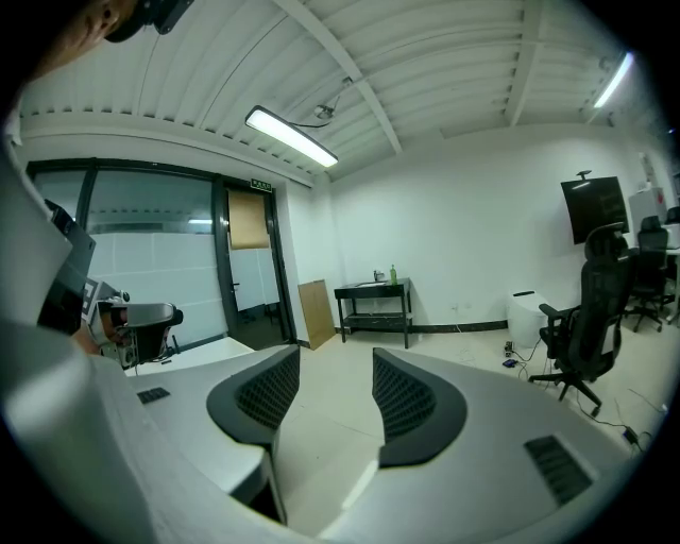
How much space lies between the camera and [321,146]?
150.2 centimetres

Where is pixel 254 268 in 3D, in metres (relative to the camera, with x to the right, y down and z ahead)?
(-1.141, -0.025, 2.031)

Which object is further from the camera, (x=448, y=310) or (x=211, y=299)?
(x=448, y=310)

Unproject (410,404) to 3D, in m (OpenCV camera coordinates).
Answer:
(0.032, 0.060, 0.056)

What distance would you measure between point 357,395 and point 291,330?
1502 mm

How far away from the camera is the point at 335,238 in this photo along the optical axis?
8.443ft

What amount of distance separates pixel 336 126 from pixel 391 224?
1509 millimetres

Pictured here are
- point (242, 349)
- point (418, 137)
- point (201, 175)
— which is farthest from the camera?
point (418, 137)

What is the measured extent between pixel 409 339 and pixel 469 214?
1833 millimetres

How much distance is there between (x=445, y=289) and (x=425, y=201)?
3.980 feet

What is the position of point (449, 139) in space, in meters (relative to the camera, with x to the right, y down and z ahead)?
(1.534, -1.802, 1.581)

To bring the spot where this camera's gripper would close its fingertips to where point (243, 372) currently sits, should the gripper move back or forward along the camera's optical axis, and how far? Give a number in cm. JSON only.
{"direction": "back", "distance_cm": 4.8}

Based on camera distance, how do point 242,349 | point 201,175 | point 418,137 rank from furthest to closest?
point 418,137
point 201,175
point 242,349

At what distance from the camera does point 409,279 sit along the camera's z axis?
210.4 cm

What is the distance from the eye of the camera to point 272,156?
1.93 meters

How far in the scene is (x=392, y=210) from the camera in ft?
7.16

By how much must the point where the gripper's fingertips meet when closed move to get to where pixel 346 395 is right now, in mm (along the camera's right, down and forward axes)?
(80, 1080, 1124)

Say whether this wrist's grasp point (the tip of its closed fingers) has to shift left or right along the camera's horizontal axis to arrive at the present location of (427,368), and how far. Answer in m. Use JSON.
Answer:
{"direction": "right", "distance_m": 0.048}

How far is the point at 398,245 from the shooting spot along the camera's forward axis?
2195 mm

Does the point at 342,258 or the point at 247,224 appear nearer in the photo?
the point at 247,224

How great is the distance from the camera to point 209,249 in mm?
1574

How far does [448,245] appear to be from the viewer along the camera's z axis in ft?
6.00

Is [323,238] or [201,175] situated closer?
[201,175]

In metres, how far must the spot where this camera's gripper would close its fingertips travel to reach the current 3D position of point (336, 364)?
1.97

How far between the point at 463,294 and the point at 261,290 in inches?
106.71

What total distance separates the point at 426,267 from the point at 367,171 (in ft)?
5.67

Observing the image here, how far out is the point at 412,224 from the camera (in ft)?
6.73
